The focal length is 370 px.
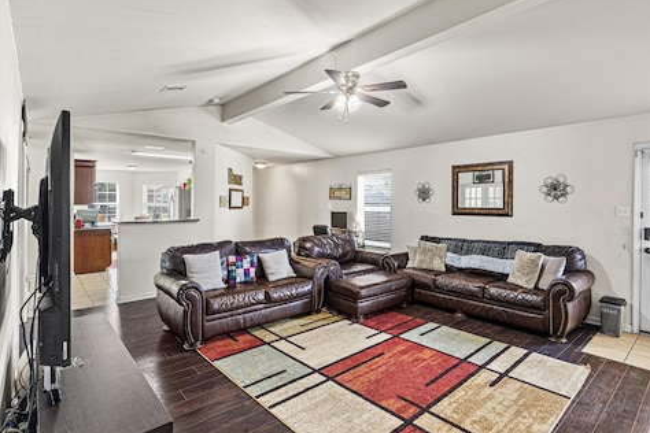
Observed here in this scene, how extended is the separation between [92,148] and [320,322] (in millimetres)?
5271

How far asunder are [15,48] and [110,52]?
0.51 m

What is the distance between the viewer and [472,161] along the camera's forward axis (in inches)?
214

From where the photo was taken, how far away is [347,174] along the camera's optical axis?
24.8ft

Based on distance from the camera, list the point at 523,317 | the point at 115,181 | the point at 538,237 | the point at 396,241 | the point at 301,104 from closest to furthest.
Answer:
1. the point at 523,317
2. the point at 538,237
3. the point at 301,104
4. the point at 396,241
5. the point at 115,181

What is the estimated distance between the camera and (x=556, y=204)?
4.54 meters

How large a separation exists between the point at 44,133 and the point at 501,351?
5882mm

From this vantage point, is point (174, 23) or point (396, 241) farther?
point (396, 241)

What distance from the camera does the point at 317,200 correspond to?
27.1 ft

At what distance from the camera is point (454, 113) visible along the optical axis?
4745mm

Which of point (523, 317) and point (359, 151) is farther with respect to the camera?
point (359, 151)

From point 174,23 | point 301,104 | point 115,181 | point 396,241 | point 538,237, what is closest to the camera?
point 174,23

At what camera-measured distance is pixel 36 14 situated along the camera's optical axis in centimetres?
198

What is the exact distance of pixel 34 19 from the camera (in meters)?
2.04

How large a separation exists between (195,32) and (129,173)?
418 inches

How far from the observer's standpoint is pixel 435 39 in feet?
8.99

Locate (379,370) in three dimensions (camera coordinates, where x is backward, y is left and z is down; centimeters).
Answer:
(-309, -46, 128)

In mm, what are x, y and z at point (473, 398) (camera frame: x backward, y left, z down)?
(-2634, -1076, 1305)

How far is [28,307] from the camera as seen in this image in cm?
443

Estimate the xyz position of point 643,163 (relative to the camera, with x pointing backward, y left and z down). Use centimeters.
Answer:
(-384, -350, -58)

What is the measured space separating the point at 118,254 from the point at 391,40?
4.51 meters

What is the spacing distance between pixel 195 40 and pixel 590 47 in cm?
317

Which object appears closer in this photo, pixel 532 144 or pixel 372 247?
pixel 532 144
